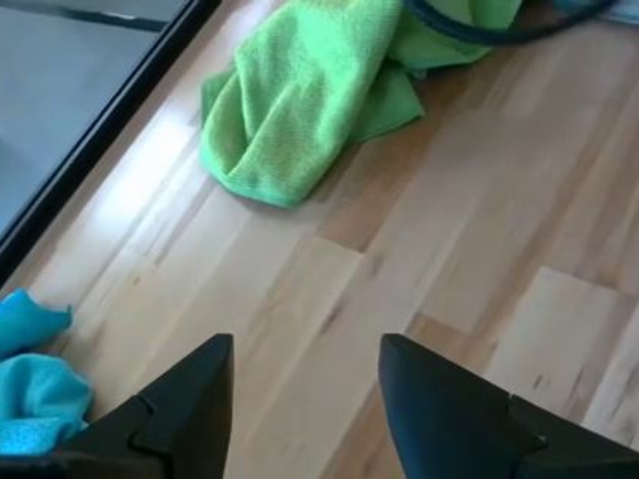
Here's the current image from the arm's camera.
The lime towel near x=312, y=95 has a depth from the camera of 324 mm.
